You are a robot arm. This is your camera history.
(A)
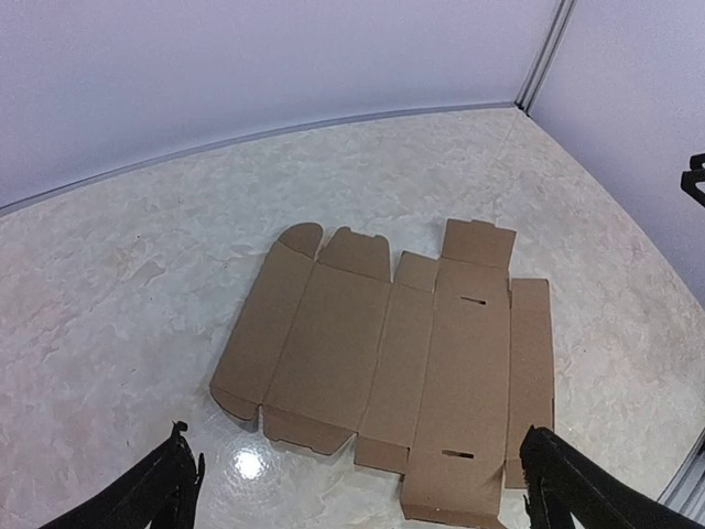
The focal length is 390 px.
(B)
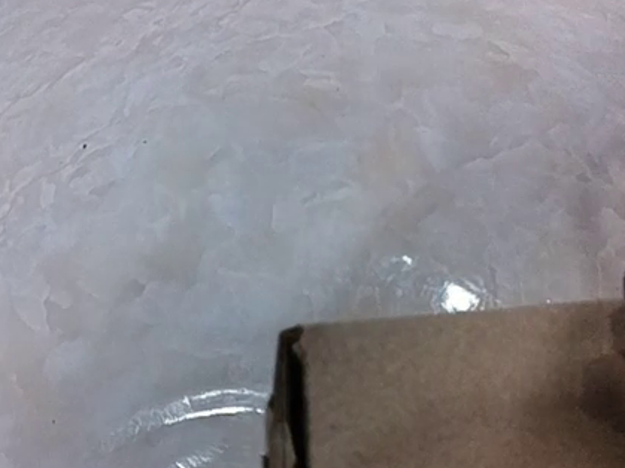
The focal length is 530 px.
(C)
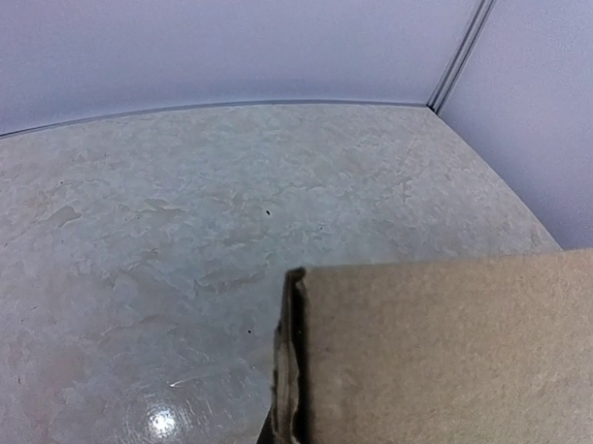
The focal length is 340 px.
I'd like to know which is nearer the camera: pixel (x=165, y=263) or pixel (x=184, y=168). pixel (x=165, y=263)
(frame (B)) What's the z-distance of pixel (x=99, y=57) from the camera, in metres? roughly 0.264m
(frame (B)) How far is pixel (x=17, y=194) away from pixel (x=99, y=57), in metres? roughly 0.099m
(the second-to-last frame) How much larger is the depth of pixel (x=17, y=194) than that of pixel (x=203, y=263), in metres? roughly 0.031m
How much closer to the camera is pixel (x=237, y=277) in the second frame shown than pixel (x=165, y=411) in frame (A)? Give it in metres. 0.140m
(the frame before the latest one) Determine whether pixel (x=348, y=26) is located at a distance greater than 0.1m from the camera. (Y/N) Y
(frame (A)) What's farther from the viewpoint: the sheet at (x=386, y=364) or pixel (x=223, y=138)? pixel (x=223, y=138)
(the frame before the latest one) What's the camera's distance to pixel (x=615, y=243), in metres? roughly 0.165m
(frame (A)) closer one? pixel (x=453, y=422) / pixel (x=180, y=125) pixel (x=453, y=422)
